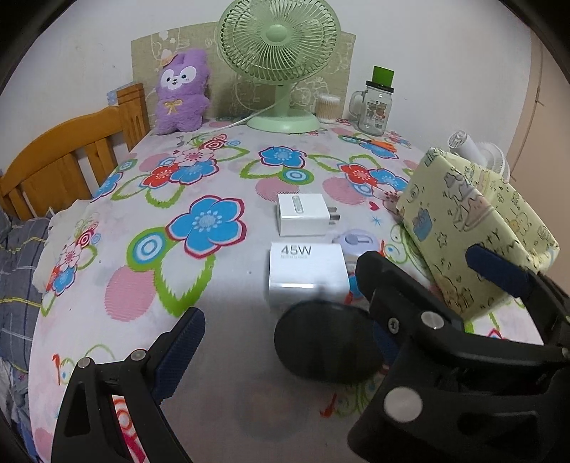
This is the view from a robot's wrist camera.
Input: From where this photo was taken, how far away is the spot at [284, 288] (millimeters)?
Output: 143 millimeters.
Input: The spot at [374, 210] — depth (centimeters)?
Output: That's 25.1 centimeters.
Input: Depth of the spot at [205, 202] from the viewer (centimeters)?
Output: 23.8 centimeters or so.
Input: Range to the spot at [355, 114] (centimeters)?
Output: Looks like 53.6 centimeters.
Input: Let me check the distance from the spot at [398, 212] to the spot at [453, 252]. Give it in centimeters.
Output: It comes to 9.5 centimeters.
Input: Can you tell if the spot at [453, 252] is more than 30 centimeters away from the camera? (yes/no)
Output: No
